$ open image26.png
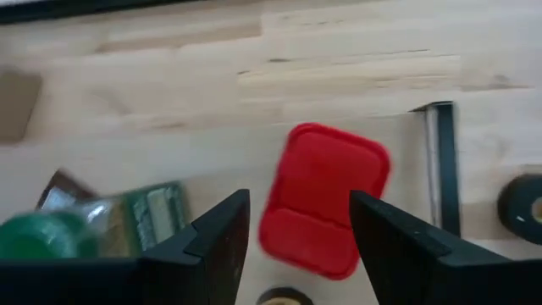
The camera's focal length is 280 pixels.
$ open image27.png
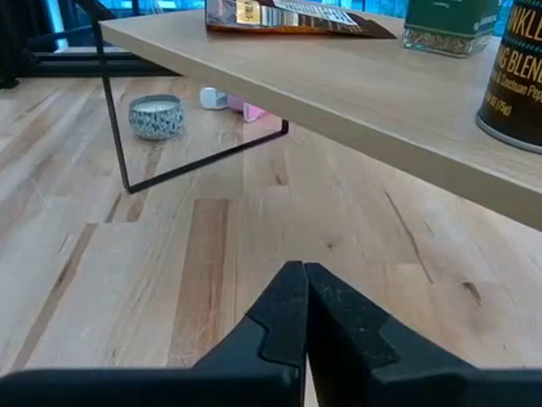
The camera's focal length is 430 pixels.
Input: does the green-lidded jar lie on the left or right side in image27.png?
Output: right
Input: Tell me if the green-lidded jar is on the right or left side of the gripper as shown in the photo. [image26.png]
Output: left
